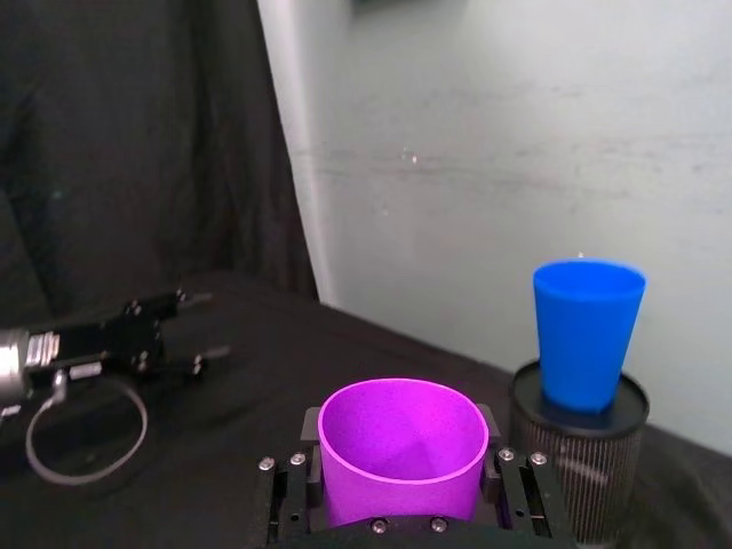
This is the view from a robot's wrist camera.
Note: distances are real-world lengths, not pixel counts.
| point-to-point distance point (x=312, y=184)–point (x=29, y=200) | 0.564 meters |
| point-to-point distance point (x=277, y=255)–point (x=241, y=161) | 0.226 meters |
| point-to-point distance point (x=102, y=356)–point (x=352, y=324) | 0.333 meters |
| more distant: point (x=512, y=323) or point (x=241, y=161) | point (x=241, y=161) |
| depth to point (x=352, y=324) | 0.632 meters |
